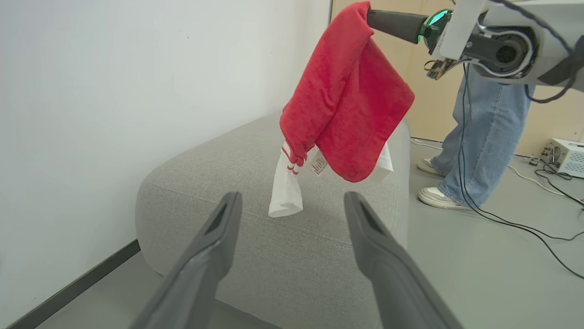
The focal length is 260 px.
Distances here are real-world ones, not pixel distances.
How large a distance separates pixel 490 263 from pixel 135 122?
1.205m

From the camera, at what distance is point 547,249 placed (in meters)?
0.897

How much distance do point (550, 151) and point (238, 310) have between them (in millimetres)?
2197

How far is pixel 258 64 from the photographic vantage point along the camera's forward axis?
1.222 m

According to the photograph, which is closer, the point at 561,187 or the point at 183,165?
the point at 183,165

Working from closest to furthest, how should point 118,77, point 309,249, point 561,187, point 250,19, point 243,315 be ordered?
1. point 309,249
2. point 243,315
3. point 118,77
4. point 250,19
5. point 561,187

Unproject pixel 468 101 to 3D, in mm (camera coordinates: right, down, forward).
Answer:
(687, -244, 989)

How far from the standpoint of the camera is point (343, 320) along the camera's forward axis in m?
0.426

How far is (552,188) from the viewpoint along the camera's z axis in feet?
4.487

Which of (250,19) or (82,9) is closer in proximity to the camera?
(82,9)

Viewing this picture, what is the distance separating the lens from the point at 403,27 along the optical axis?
0.281 m

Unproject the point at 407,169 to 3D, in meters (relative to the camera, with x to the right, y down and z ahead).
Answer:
(0.345, 0.016, 0.759)

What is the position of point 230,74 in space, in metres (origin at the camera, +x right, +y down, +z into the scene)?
(-0.246, -0.361, 1.065)

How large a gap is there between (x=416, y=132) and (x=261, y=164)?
5.904 ft

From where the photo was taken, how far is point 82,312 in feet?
2.039

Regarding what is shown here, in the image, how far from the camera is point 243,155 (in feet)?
2.016

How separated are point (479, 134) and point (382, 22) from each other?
89.5cm

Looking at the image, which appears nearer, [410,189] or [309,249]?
[309,249]

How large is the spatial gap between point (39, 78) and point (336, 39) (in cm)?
61.9

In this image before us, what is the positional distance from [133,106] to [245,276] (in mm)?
567

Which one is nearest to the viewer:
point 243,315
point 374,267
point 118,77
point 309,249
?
point 374,267

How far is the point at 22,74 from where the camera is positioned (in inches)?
19.71

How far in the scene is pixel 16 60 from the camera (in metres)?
0.488
